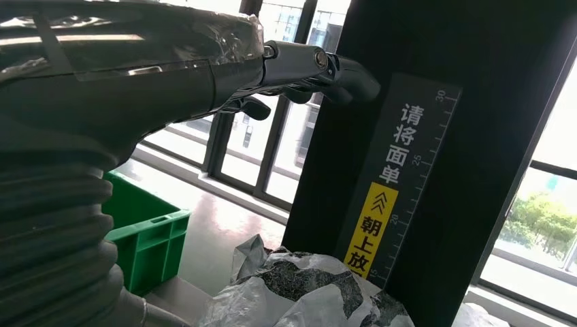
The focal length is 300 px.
* **depth to the yellow label near [371, 228] (inches):** 9.9
* **depth to the point at [311, 201] (inches):** 10.7
* **depth to the point at [522, 149] (inches):** 7.9
* **depth to the point at [375, 121] (inches):** 9.4
